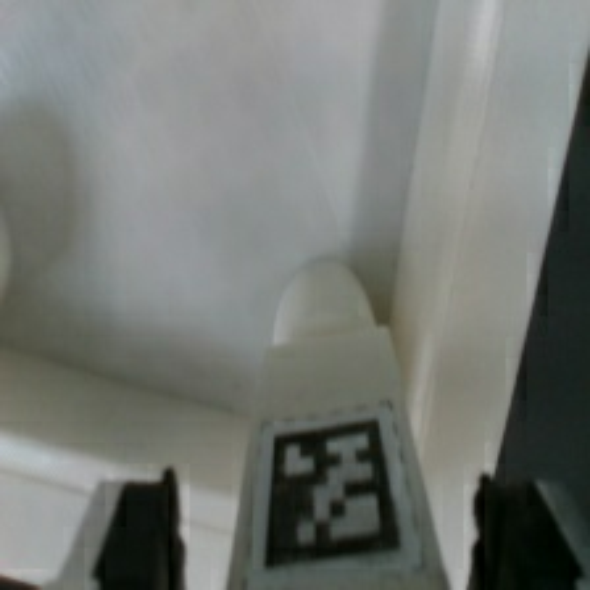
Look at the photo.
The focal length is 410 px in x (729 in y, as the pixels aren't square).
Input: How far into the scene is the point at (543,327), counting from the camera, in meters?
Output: 0.134 meters.
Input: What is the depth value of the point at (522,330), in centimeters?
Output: 10.5 centimeters.
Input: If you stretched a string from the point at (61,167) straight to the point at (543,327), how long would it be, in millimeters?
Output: 152 millimeters.
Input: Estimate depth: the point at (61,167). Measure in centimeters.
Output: 12.3 centimeters.
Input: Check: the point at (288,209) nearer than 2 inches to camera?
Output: No.
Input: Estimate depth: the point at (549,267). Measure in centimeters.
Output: 13.0 centimeters.
